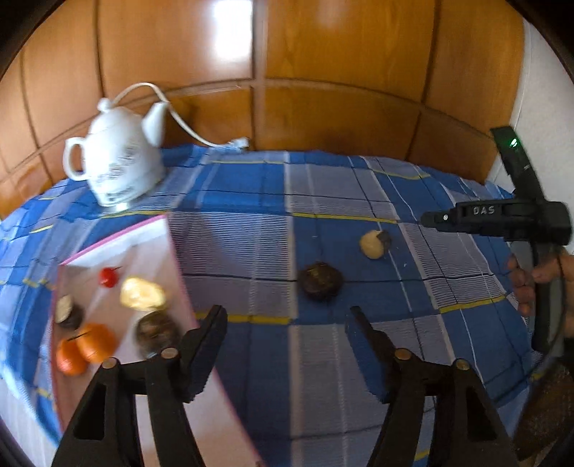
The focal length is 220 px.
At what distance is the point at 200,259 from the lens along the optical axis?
0.244 metres

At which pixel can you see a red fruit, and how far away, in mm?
[108, 277], 194 mm

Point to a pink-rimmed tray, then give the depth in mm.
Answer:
(118,236), 227 mm

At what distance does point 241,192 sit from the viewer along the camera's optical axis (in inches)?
13.10

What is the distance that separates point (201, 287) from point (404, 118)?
0.546 meters

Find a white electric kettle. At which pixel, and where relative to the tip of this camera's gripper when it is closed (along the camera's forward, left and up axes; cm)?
[114, 161], offset (11.8, 26.8, 17.4)

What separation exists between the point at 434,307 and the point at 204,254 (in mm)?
283

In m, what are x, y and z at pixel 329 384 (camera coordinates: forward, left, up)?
(0.162, -0.038, -0.114)

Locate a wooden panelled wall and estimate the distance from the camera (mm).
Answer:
(323,72), 334 mm

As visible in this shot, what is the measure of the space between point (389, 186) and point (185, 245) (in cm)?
36.8

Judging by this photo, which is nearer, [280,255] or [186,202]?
[280,255]

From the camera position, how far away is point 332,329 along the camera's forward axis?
0.199 metres

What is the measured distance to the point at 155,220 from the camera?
0.800ft

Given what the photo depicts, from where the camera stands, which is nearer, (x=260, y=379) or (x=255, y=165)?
(x=260, y=379)

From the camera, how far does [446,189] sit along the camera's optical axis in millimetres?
368

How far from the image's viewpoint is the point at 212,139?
439 mm

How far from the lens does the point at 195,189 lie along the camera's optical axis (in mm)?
335

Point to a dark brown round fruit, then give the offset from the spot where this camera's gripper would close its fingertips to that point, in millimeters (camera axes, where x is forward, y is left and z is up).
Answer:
[320, 281], offset (79, -34, 5)

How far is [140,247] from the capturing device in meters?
0.247

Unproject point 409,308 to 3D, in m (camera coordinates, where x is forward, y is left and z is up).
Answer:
(0.216, -0.140, -0.065)

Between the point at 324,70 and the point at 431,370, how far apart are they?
0.491 metres

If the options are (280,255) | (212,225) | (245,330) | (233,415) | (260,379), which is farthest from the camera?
(212,225)
